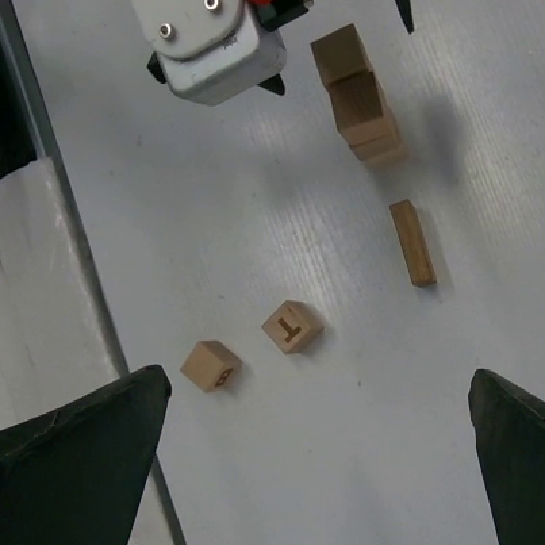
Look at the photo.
**Question:** How far are the fingers' ends from the wood block at pixel (211, 364)? Give it in centimetres.
**Answer:** approximately 28.4 centimeters

